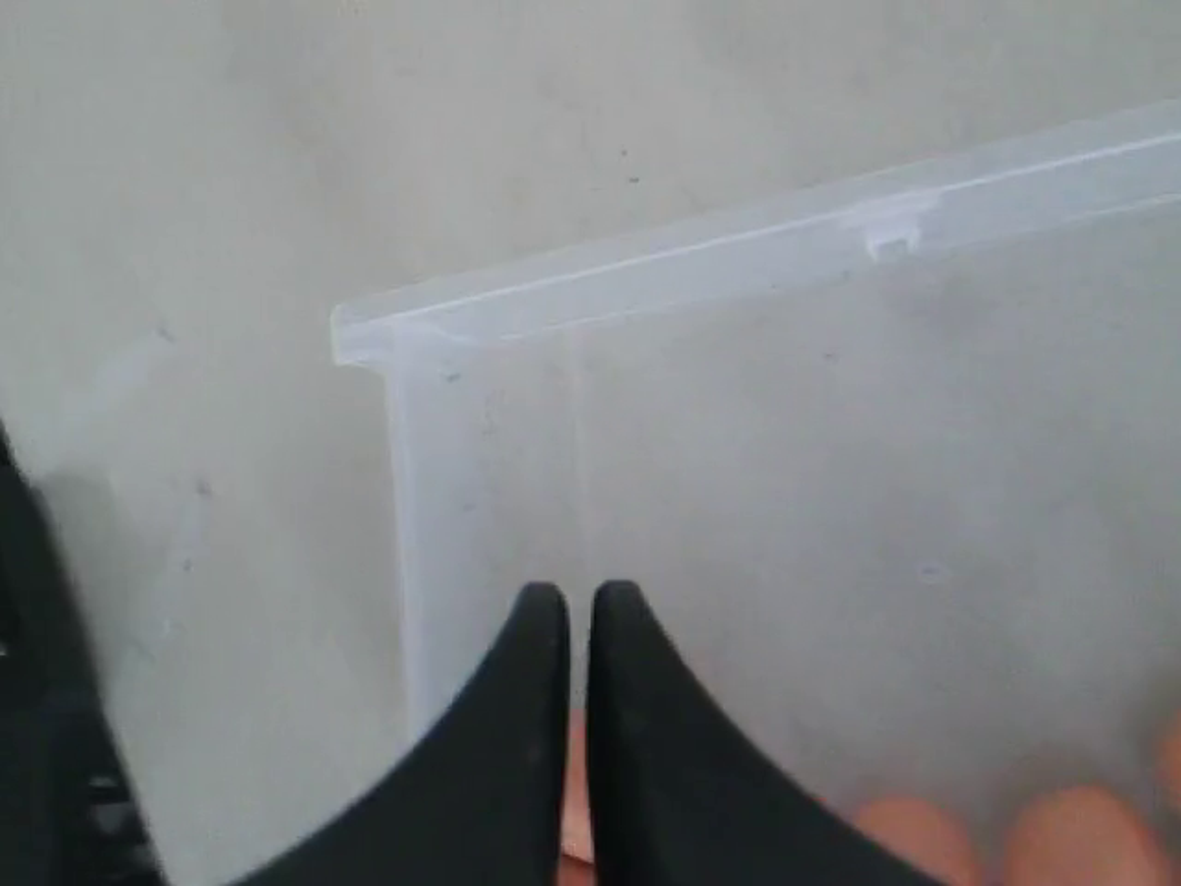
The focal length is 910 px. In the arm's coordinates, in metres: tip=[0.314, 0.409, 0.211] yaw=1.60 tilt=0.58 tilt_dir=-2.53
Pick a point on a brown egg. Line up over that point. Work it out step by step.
Brown egg: pixel (1076, 838)
Going straight down, the gripper lands at: (777, 569)
Gap right in the picture ≈ 0.082 m
Gap up in the picture ≈ -0.067 m
Picture right, in the arm's axes = (cos(yaw), sin(yaw)) = (cos(1.60), sin(1.60)) = (-0.029, 1.000)
Picture up, in the arm's axes = (-sin(yaw), cos(yaw)) = (-1.000, -0.029)
Move = gap right * picture right + gap up * picture up = 0.082 * (-0.029, 1.000) + (-0.067) * (-1.000, -0.029) = (0.065, 0.084) m
Goal = tip + move = (0.314, 0.409) + (0.065, 0.084) = (0.379, 0.493) m
Length of the move = sqrt(0.065^2 + 0.084^2) = 0.106 m
Lined up to begin with (within 0.02 m)? 0.106 >= 0.02, so no
